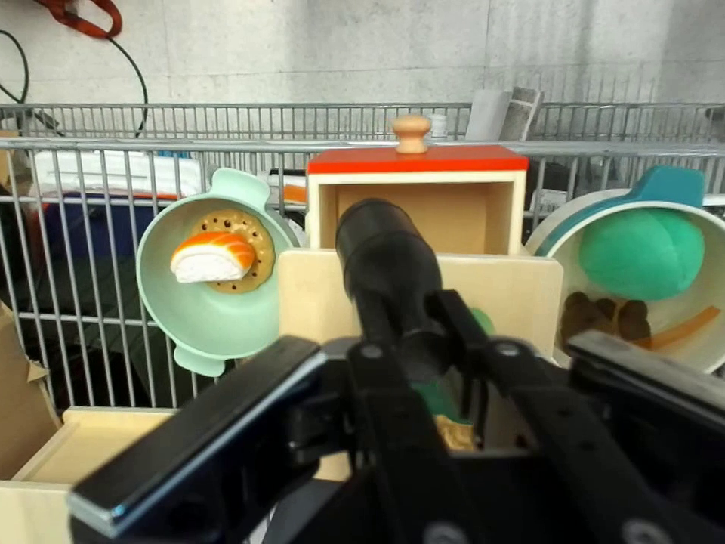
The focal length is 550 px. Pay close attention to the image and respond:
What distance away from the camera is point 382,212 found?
0.707 feet

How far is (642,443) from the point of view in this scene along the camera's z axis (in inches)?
4.57

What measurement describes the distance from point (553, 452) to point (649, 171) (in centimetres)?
29.3

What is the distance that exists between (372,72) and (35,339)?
0.775 metres

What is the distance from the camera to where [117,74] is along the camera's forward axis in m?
1.088

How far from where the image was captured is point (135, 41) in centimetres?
106.3

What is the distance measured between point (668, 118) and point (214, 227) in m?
0.856

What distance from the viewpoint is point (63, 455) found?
1.422ft

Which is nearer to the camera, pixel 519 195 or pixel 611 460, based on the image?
pixel 611 460

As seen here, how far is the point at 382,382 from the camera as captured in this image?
112 millimetres

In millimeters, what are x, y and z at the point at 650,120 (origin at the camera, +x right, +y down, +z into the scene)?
(470, -249, 956)

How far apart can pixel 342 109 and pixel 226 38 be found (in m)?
0.286

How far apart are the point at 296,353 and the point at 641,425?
71mm

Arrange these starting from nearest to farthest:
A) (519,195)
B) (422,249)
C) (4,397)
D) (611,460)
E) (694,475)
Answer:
1. (611,460)
2. (694,475)
3. (422,249)
4. (519,195)
5. (4,397)

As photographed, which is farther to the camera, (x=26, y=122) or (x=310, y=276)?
(x=26, y=122)

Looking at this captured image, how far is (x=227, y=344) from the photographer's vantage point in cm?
39.9

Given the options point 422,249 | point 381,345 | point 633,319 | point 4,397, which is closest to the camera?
point 381,345

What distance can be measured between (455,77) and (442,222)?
0.743 metres

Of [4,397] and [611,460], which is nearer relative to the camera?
[611,460]

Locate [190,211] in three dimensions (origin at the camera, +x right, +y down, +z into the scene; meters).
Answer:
(-0.121, -0.042, 0.380)

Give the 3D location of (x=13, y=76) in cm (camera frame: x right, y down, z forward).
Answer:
(-73.1, -41.1, 110.5)

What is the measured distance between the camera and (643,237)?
334 mm

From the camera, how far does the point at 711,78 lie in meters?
1.017
